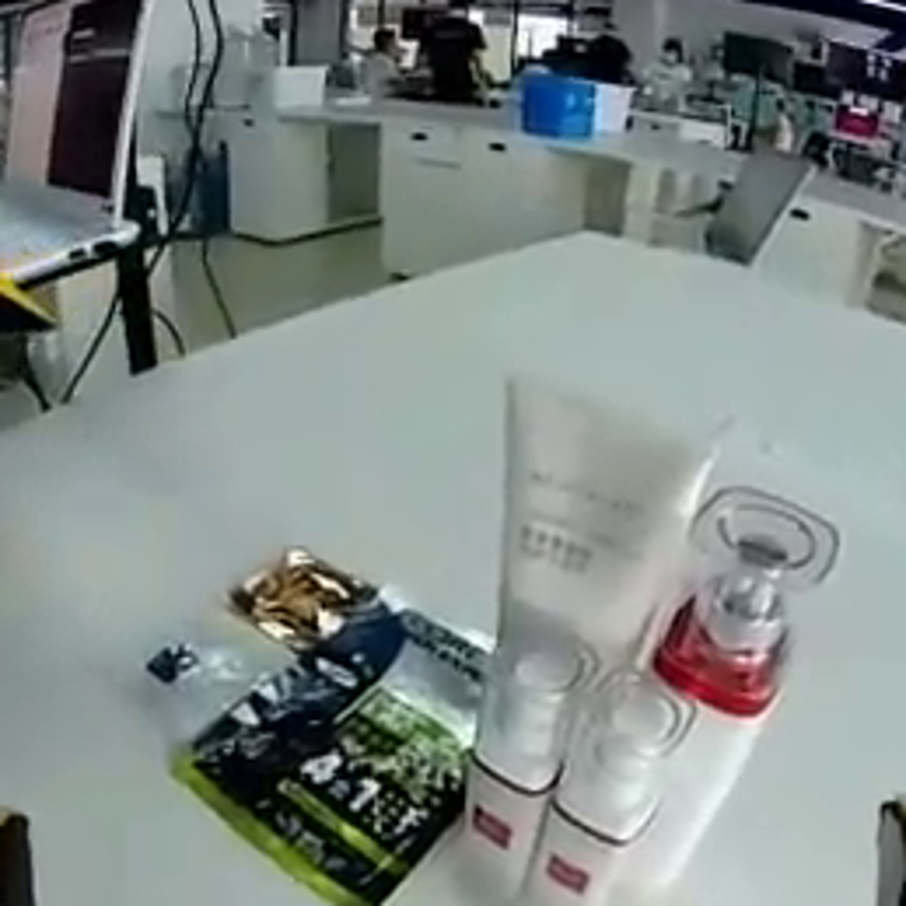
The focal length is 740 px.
The true width of the white tube at [606, 487] is 54 mm.
The white tube at [606, 487] has a depth from the camera of 194 mm.
